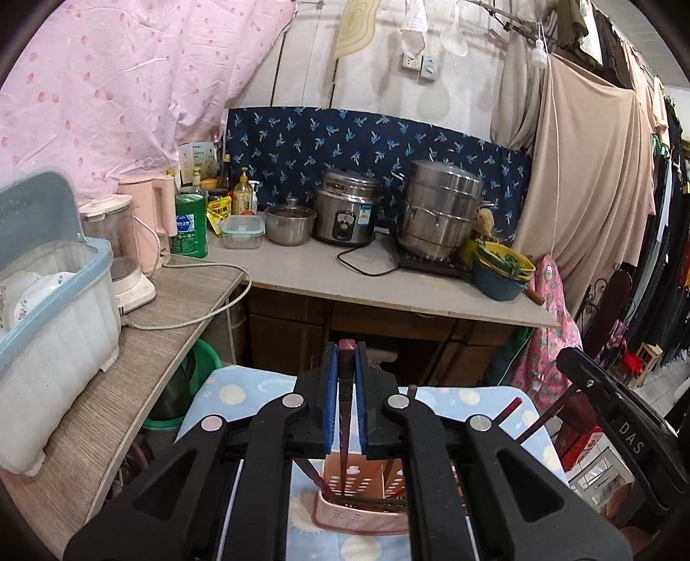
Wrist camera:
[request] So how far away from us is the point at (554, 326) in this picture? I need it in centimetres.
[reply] 71.2 centimetres
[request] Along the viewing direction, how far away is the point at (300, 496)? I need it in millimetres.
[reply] 265 millimetres
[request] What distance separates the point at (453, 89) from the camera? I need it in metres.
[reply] 0.962 metres
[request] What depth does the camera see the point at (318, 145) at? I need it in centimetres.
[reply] 104.0 centimetres
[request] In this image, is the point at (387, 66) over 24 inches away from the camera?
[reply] yes
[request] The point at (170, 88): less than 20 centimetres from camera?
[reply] no
